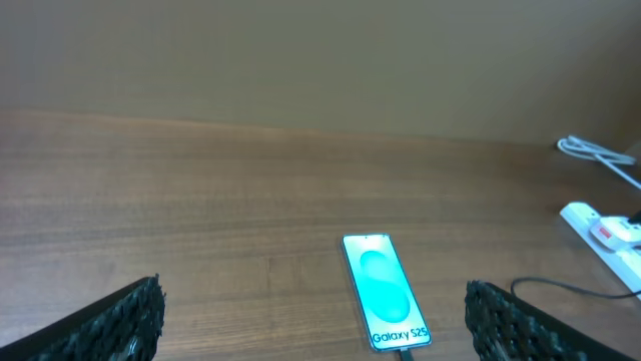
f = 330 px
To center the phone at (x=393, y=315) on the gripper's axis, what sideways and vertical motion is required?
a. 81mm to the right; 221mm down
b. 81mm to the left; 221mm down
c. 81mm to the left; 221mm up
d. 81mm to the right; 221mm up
a

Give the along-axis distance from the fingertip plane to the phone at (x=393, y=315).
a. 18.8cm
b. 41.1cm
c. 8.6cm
a

